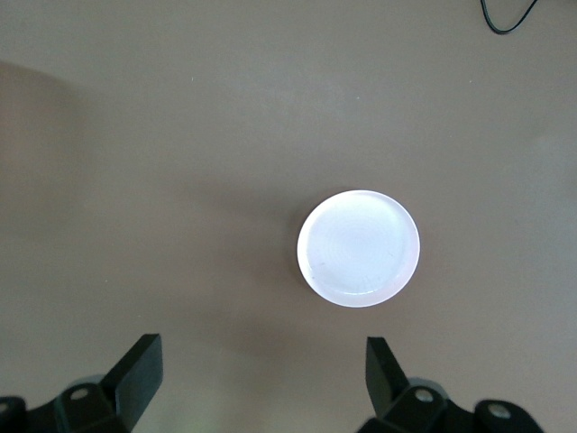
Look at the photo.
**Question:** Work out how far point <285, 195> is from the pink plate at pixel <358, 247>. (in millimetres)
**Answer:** 139

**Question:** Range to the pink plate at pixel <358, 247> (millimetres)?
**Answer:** 542

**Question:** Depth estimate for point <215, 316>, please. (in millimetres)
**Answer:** 575

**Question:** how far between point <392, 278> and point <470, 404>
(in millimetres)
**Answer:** 275

